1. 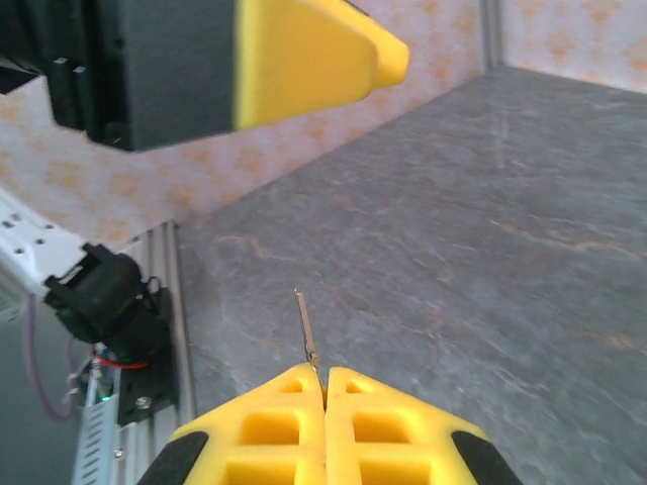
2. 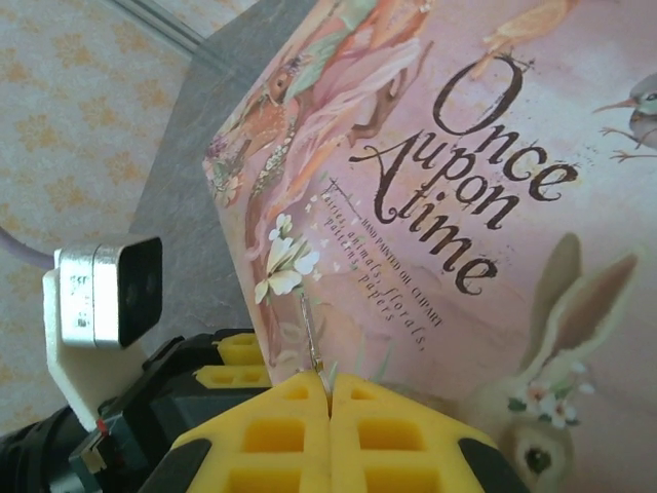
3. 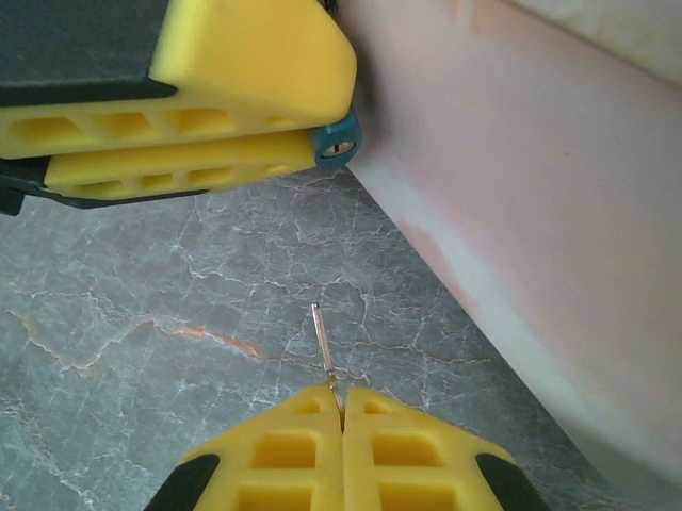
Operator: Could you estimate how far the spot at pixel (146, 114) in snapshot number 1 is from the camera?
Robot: 0.103 metres.
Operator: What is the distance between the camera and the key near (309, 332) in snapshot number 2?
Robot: 0.140 metres.
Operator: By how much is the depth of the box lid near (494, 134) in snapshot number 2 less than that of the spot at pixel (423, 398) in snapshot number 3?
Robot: 0.034 metres.
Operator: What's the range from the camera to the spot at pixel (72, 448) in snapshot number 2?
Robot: 0.169 metres.
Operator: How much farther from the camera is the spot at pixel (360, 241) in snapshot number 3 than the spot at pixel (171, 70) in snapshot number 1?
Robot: 0.093 metres.
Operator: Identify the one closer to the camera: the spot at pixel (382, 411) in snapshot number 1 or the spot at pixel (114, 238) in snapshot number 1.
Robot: The spot at pixel (382, 411) in snapshot number 1.
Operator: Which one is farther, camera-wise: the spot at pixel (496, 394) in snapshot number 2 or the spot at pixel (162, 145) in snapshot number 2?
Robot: The spot at pixel (162, 145) in snapshot number 2.
